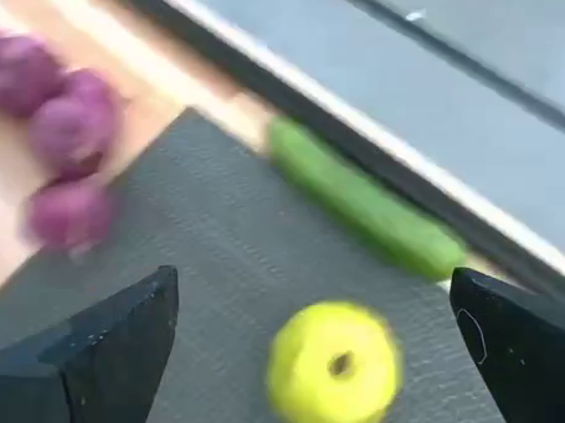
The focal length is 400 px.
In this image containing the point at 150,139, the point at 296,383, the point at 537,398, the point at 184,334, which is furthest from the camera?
the point at 150,139

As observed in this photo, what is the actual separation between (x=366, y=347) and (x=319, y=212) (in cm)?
11.3

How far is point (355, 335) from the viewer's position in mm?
212

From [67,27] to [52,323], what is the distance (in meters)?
0.253

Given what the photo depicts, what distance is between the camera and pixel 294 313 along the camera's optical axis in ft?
0.884

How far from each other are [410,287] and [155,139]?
0.219 metres

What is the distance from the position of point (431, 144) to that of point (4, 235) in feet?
1.063

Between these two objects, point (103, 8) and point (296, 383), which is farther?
point (103, 8)

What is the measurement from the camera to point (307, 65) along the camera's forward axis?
13.42 inches

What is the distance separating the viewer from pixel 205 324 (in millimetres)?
265

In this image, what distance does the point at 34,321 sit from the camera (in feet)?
0.857

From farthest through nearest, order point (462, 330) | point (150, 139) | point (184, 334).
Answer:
point (150, 139) → point (184, 334) → point (462, 330)

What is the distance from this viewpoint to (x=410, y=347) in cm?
26.4

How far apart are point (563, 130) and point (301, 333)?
0.283 meters

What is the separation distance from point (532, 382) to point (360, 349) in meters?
0.136

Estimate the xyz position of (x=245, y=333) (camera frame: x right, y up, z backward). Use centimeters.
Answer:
(-2.4, -8.0, -26.4)

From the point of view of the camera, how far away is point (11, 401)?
0.047 metres

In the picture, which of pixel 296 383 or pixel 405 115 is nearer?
pixel 296 383

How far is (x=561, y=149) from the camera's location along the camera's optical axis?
32.4cm

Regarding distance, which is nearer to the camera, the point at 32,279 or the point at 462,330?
the point at 462,330

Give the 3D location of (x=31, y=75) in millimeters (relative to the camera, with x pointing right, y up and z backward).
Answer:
(-160, 87, -255)

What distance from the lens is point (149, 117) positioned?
320 mm

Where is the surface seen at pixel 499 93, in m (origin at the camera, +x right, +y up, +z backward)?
(0.185, 0.100, -0.341)
